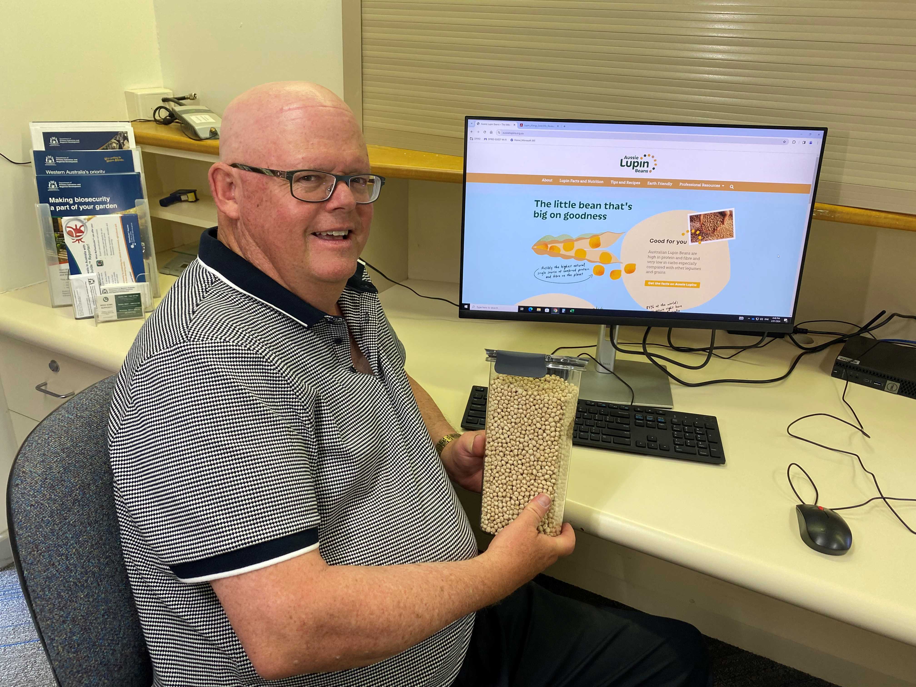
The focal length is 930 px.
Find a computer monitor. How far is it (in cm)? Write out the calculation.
Position in the image: (635, 221)
Endpoints: (462, 221), (808, 223)
Size in the image = sqrt((808 - 462)**2 + (223 - 221)**2) = 346 px
Real size ~ 50.2 cm
Distance from the camera = focal length * real size / size in the image = 930 * 50.2 / 346 = 134.9 cm
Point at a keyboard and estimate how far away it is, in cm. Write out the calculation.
Position in the image: (629, 429)
Endpoints: (464, 409), (721, 441)
Size in the image = sqrt((721 - 464)**2 + (441 - 409)**2) = 259 px
Real size ~ 36.2 cm
Distance from the camera = focal length * real size / size in the image = 930 * 36.2 / 259 = 130.0 cm
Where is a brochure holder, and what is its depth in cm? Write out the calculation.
Position in the image: (60, 254)
Endpoints: (45, 256), (155, 250)
Size in the image = sqrt((155 - 45)**2 + (256 - 250)**2) = 110 px
Real size ~ 19.1 cm
Distance from the camera = focal length * real size / size in the image = 930 * 19.1 / 110 = 161.5 cm
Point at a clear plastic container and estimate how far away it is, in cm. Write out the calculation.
Position in the image: (528, 435)
Endpoints: (511, 521), (538, 354)
Size in the image = sqrt((538 - 511)**2 + (521 - 354)**2) = 169 px
Real size ~ 20.0 cm
Distance from the camera = focal length * real size / size in the image = 930 * 20.0 / 169 = 110.1 cm
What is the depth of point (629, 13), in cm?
144.1
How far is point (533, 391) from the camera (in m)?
1.081
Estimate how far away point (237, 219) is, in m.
1.119
